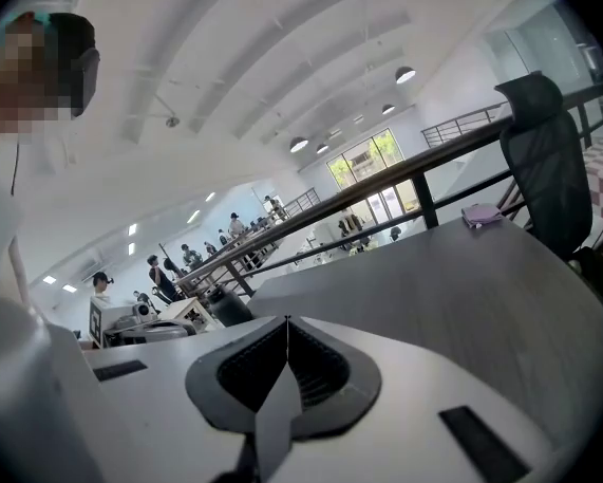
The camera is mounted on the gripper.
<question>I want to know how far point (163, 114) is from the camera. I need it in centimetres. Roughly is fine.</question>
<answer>About 176 cm</answer>
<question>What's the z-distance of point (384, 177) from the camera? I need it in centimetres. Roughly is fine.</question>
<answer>About 63 cm</answer>
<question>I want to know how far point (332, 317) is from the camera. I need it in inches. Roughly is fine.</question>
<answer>About 19 in</answer>
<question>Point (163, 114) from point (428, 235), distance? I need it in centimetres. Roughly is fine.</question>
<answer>About 390 cm</answer>
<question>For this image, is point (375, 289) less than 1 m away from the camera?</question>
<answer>Yes</answer>
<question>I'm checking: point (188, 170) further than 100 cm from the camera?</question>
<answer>Yes</answer>
